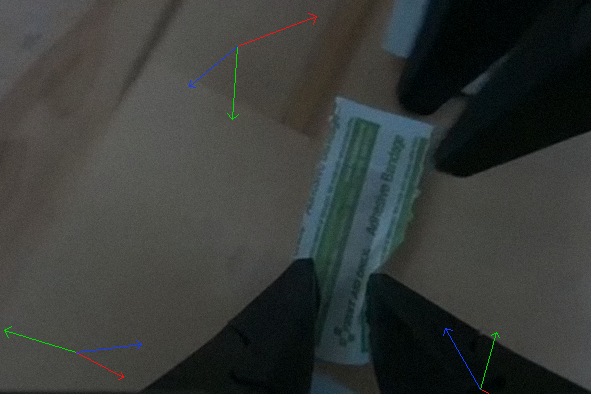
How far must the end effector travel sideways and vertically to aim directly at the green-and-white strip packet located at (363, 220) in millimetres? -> right: 7 millimeters and up: 16 millimeters
